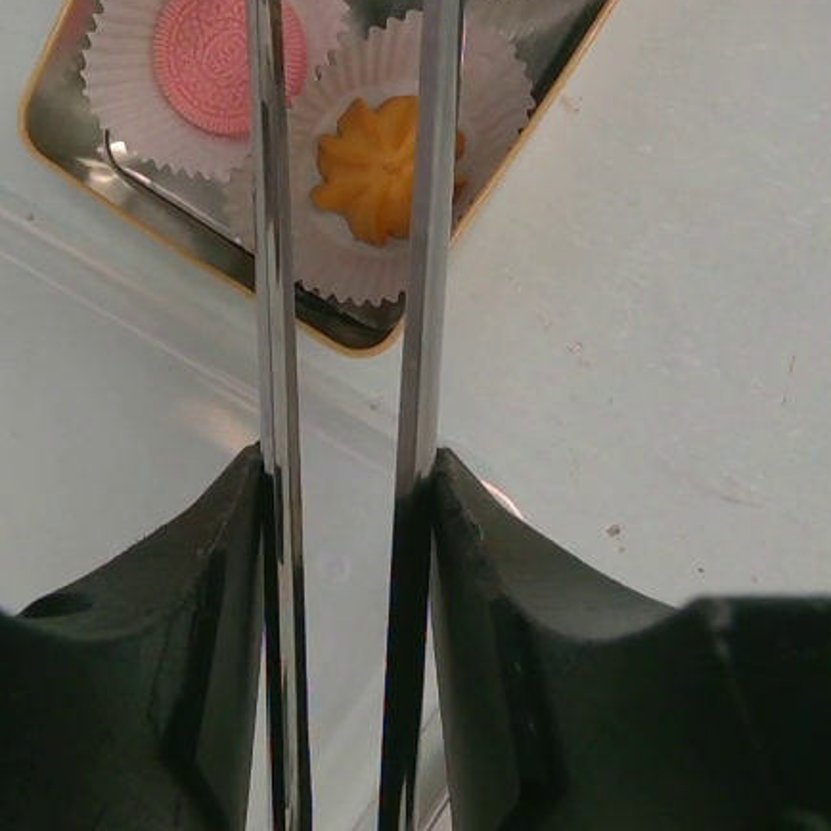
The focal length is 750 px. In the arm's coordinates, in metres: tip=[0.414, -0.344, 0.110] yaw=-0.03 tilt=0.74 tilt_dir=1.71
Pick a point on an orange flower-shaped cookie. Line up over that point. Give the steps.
Orange flower-shaped cookie: pixel (366, 161)
Where the gripper would land: (397, 387)
Error right in the image ≈ -0.007 m
Error up in the image ≈ 0.068 m
Image right, in the arm's axes = (cos(yaw), sin(yaw)) = (cos(-0.03), sin(-0.03)) = (1.000, -0.030)
Image up, in the arm's axes = (-sin(yaw), cos(yaw)) = (0.030, 1.000)
Move = error right · image right + error up · image up = -0.007 · (1.000, -0.030) + 0.068 · (0.030, 1.000) = (-0.005, 0.068) m
New position = tip + move = (0.414, -0.344) + (-0.005, 0.068) = (0.409, -0.276) m
Distance to move = √((-0.005)² + 0.068²) = 0.068 m
Lined up before the move (within 0.02 m)? 0.068 ≥ 0.02, so no
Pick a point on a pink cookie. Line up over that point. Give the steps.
Pink cookie: pixel (202, 64)
Where the gripper would land: (397, 387)
Error right in the image ≈ -0.055 m
Error up in the image ≈ 0.096 m
Image right, in the arm's axes = (cos(yaw), sin(yaw)) = (cos(-0.03), sin(-0.03)) = (1.000, -0.030)
Image up, in the arm's axes = (-sin(yaw), cos(yaw)) = (0.030, 1.000)
Move = error right · image right + error up · image up = -0.055 · (1.000, -0.030) + 0.096 · (0.030, 1.000) = (-0.052, 0.098) m
New position = tip + move = (0.414, -0.344) + (-0.052, 0.098) = (0.362, -0.246) m
Distance to move = √((-0.052)² + 0.098²) = 0.111 m
Lined up before the move (within 0.02 m)? 0.111 ≥ 0.02, so no
